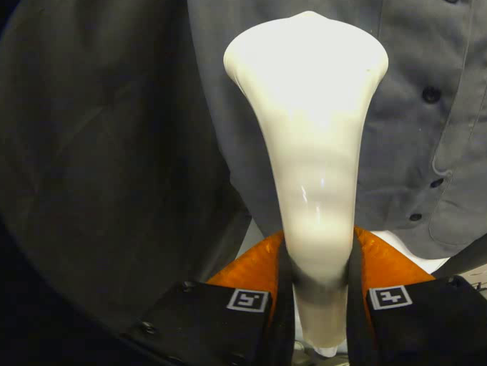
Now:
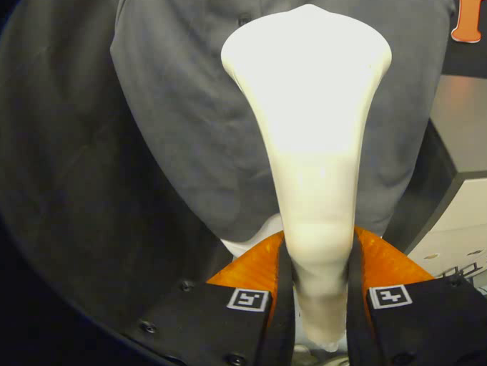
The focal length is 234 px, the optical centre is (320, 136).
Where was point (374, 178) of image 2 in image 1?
out of view
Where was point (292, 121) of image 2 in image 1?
moved
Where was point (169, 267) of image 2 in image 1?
[178, 249]
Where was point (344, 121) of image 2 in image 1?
moved
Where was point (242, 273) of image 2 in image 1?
on the gripper
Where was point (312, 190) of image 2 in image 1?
moved
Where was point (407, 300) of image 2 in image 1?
on the gripper
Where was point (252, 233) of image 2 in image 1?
hidden
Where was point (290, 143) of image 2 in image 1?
moved
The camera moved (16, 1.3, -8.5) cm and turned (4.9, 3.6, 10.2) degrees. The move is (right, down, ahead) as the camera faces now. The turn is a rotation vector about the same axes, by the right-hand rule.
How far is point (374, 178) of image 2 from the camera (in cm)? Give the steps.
In image 1: out of view, so can't triangulate
Depth ≈ 33.2 cm
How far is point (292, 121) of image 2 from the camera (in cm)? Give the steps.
In image 1: it moved, so can't triangulate
Depth ≈ 10.7 cm
